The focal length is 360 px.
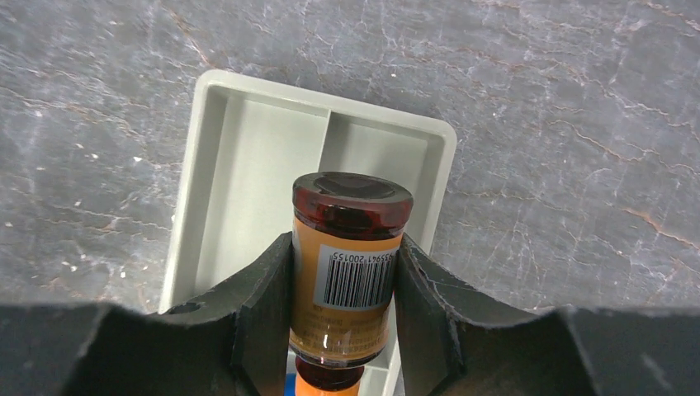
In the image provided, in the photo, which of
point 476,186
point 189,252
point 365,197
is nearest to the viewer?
point 365,197

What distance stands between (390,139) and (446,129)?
0.141 feet

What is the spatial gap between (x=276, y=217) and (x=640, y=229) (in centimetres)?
24.9

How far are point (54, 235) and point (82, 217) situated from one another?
2.2 cm

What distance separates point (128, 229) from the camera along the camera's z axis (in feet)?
0.75

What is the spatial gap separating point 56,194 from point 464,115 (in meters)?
0.26

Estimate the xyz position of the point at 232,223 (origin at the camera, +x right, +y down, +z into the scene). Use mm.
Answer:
(-75, 16, 230)

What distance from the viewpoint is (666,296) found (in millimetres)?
251

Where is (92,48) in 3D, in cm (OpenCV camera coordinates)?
(-15.5, -9.2, 21.4)

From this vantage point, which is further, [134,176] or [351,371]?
[134,176]

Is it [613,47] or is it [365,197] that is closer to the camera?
[365,197]

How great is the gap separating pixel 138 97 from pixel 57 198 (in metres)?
0.08

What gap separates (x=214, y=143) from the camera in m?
0.21

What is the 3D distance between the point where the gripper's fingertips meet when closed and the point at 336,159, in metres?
0.09

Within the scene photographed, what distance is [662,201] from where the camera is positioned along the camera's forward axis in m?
0.24

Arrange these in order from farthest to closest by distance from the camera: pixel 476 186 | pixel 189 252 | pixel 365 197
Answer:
pixel 476 186 → pixel 189 252 → pixel 365 197

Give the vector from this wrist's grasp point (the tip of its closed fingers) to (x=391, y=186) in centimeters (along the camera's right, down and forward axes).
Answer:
(1.8, -2.2, -1.1)

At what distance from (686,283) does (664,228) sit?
45 millimetres

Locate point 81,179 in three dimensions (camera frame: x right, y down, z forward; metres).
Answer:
(-0.169, -0.013, 0.224)

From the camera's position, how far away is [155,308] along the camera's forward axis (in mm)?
236

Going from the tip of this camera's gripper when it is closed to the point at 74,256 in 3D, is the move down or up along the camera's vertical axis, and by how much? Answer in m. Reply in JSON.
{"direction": "down", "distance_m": 0.020}

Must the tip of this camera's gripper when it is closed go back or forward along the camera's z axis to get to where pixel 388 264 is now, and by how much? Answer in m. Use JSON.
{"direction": "back", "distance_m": 0.030}

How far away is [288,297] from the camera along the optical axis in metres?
0.12

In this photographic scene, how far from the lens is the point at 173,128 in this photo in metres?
0.22

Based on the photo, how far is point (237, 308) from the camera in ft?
0.24

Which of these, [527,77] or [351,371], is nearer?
[351,371]

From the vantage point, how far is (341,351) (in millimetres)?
121
